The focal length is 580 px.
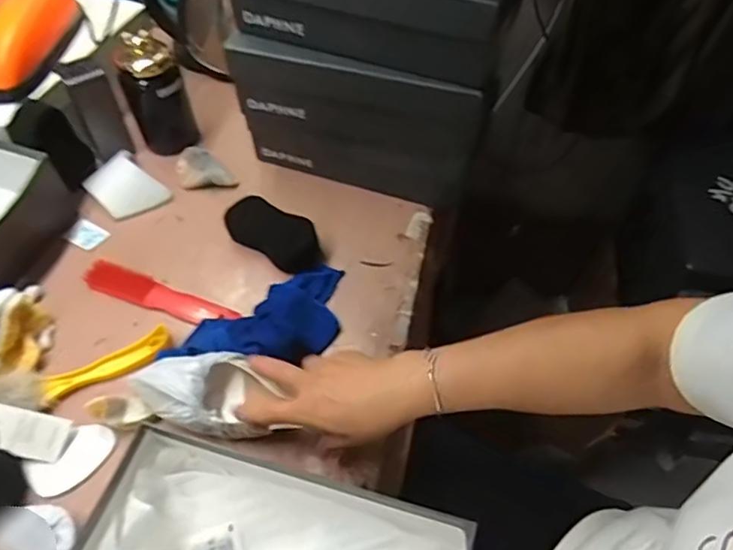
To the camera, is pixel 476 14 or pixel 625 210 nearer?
pixel 476 14

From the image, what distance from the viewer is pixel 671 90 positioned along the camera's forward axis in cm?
89.6

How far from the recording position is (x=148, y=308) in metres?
0.678

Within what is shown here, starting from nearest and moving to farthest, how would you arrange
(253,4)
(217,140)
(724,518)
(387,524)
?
(724,518)
(387,524)
(253,4)
(217,140)

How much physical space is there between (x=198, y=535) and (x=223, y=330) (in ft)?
0.662

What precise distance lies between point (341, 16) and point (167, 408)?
432 millimetres

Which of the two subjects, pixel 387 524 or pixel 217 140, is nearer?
pixel 387 524

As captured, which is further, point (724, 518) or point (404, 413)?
point (404, 413)

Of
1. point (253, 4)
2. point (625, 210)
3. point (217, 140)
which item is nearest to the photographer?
point (253, 4)

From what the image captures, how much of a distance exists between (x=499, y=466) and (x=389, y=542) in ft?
0.592

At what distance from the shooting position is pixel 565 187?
1054 millimetres

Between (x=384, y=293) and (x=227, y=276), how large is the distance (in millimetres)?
192

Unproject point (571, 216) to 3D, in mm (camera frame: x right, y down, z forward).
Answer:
(394, -113, 1104)

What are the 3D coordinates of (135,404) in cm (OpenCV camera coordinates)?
(-22.7, 12.8, 58.2)

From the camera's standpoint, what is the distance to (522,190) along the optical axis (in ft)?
3.532

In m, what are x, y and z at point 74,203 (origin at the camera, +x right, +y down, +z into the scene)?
(-0.365, -0.090, 0.745)

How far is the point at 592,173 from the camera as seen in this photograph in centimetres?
102.4

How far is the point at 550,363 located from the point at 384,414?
0.446 feet

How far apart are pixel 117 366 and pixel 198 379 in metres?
0.121

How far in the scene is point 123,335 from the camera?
0.664 meters

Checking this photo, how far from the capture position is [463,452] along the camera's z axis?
2.101ft

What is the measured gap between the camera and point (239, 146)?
841 millimetres

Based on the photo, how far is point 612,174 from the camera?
1.013 m
